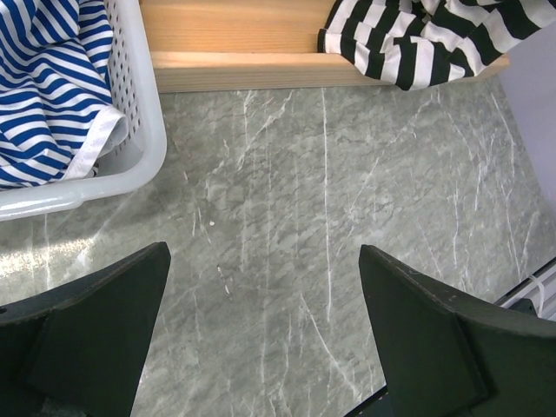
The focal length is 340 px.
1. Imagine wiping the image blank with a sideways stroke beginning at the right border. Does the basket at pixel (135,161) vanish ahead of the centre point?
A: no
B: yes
A
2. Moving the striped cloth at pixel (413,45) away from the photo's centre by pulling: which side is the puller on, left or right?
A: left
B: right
B
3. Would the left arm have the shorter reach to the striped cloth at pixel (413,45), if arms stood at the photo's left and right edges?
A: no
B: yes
A
